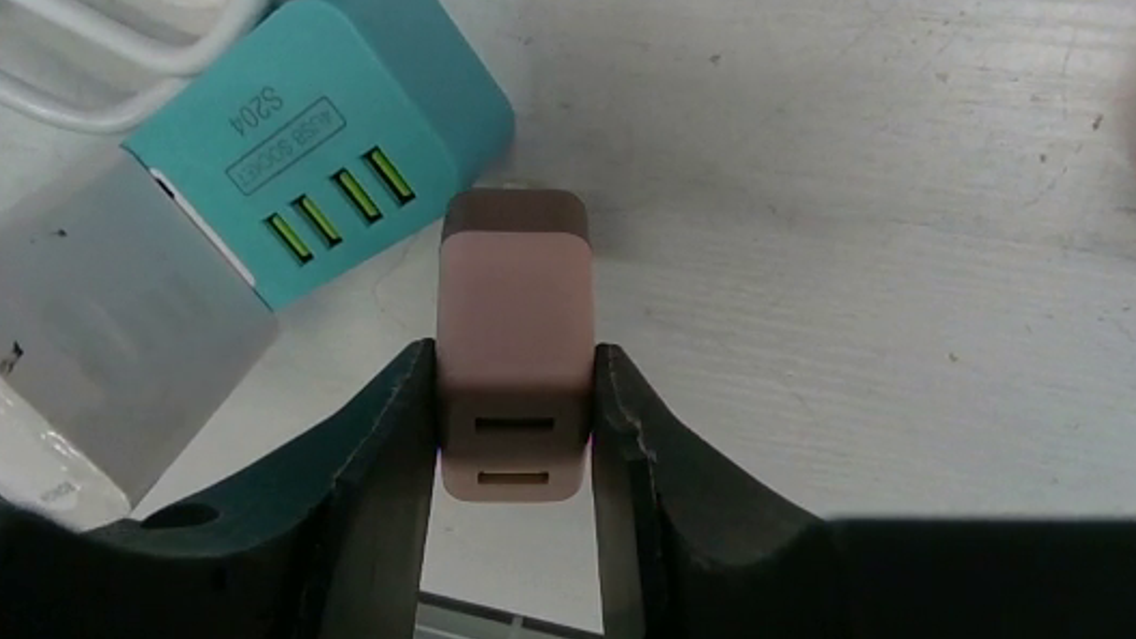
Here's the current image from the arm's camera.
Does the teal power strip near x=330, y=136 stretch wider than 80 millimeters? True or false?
false
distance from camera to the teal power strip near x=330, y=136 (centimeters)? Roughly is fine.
Its depth is about 16 centimeters.
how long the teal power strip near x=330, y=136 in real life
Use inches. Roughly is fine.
Roughly 3 inches at its longest.
